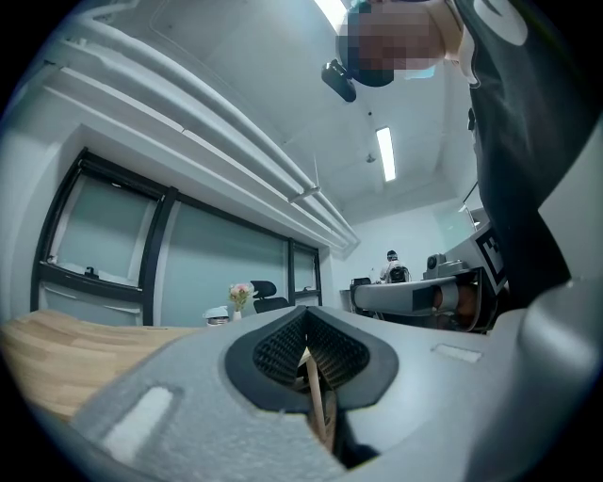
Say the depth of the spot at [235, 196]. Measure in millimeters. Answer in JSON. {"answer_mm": 1217}
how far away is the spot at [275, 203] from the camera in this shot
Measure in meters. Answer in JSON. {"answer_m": 1.678}
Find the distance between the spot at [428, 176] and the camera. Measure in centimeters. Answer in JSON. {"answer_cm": 271.3}
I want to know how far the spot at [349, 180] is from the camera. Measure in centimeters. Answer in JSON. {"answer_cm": 295.4}
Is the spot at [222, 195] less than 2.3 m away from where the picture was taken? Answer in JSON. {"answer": true}
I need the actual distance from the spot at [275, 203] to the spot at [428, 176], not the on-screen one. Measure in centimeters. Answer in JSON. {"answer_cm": 376.5}
